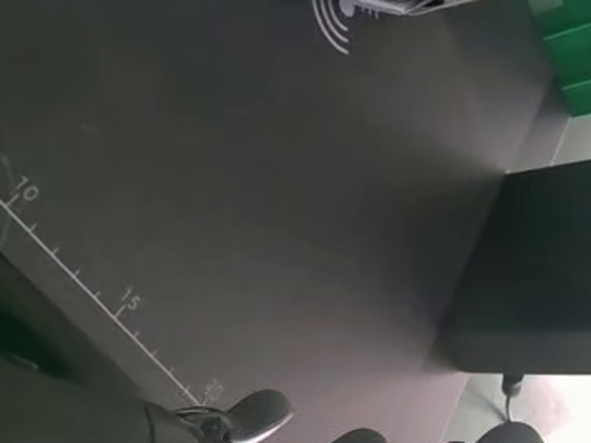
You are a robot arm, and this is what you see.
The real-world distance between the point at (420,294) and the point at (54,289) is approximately 8.1 in.
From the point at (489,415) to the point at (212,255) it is 11.2 in.
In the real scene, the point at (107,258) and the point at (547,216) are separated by 10.5 in, point to point.
